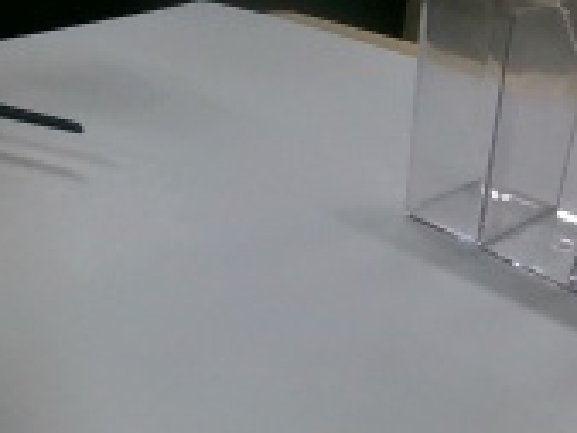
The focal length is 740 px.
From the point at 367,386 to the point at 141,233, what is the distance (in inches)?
5.19

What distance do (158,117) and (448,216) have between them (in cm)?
20.4

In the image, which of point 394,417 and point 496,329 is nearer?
point 394,417

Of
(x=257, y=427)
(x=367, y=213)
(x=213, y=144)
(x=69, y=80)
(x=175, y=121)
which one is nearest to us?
(x=257, y=427)

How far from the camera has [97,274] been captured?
0.287 m

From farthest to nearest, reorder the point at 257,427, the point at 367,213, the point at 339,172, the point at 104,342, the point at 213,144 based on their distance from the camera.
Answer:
the point at 213,144 → the point at 339,172 → the point at 367,213 → the point at 104,342 → the point at 257,427

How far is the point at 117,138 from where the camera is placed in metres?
0.413

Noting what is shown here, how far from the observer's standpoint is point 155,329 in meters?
0.255

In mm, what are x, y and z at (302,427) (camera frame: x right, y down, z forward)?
(4, 61, 211)

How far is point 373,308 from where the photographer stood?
267 millimetres

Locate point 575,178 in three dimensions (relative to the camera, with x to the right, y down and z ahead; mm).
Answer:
(98, -12, 258)

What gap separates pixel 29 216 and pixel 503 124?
20.4cm

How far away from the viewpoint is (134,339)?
0.249 metres

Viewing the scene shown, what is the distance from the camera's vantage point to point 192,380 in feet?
0.755

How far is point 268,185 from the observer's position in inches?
14.17

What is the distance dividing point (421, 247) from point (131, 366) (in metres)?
0.131

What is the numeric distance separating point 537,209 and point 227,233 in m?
0.124

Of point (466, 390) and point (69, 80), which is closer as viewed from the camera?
point (466, 390)

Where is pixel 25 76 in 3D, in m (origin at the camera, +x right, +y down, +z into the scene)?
(-0.181, -0.096, 0.514)

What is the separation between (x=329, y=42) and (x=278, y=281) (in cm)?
34.7

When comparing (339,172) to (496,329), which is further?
(339,172)

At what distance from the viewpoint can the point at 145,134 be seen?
41.7 cm

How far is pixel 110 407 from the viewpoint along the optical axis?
0.218m
